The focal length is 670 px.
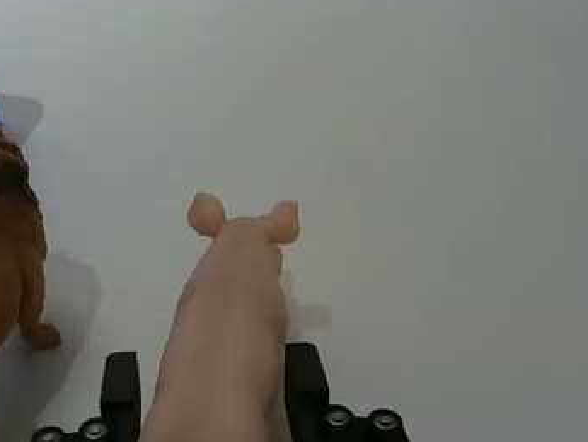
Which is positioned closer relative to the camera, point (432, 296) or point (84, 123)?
point (432, 296)

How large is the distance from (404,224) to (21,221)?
12.7 centimetres

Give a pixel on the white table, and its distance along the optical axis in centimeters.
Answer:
(503, 132), 26.6 centimeters

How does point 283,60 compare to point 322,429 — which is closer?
point 322,429

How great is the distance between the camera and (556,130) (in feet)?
0.870

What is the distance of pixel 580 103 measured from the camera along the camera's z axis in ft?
0.901

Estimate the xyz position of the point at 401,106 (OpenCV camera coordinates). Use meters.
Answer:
(0.043, -0.046, 0.280)

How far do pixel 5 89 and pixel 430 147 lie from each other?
0.641ft

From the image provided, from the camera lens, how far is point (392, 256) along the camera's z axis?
0.228m

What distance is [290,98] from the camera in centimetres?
28.8

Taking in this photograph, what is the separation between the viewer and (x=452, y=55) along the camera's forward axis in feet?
0.989

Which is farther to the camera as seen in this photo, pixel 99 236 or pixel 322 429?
pixel 99 236

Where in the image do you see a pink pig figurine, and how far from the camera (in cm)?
(230, 304), 16.1 cm

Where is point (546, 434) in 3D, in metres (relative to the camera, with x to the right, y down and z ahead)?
(0.064, 0.055, 0.187)

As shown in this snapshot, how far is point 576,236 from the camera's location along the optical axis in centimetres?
23.1

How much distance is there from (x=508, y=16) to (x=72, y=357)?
0.798 ft

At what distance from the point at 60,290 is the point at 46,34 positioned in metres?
0.174

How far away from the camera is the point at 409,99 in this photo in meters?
0.283

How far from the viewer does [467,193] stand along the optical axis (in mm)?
246
